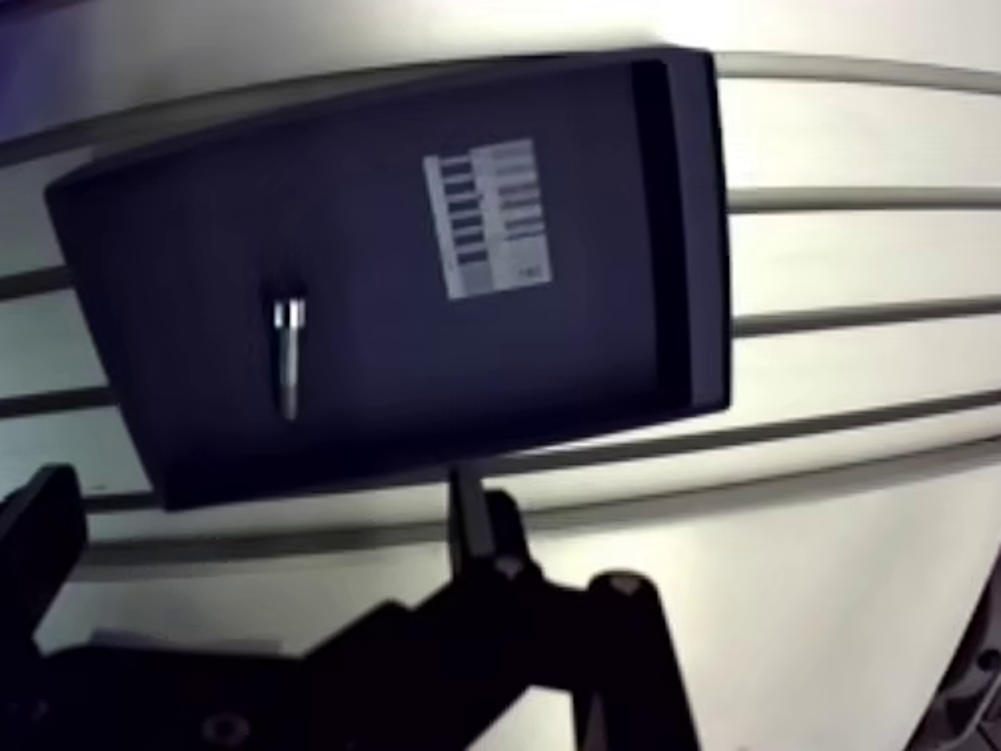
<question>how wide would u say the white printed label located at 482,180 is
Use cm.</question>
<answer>3.6 cm</answer>
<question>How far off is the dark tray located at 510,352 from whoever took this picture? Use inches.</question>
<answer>10.6 in</answer>
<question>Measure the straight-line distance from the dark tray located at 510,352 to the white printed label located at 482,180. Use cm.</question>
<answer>6.2 cm</answer>
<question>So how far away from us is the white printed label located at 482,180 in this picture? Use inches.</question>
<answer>9.5 in</answer>
